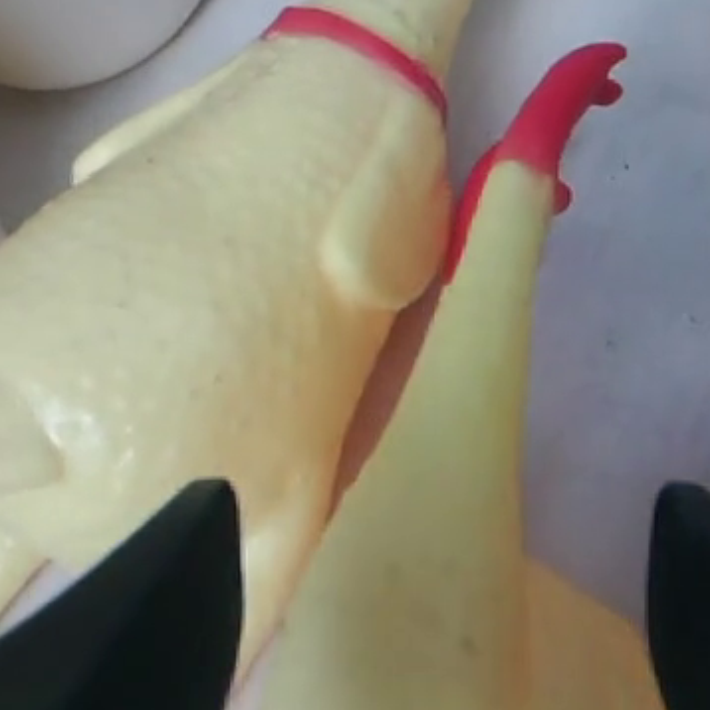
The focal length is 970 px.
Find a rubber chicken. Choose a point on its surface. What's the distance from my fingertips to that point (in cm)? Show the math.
Where the fingertips would meet: at (451, 549), depth ≈ 12.0 cm
Rubber chicken: at (183, 324), depth ≈ 17.0 cm
Ahead = object depth − fingertip depth = 17.0 − 12.0 = 5.0 cm
Right of the fingertips ≈ -4.6 cm
Down from the fingertips ≈ -2.6 cm
Straight-line distance = √(ahead² + right² + down²) = √(5.0² + (-4.6)² + (-2.6)²) = 7.3 cm
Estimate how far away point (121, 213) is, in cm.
18.1
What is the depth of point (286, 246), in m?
0.182
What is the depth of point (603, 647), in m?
0.146
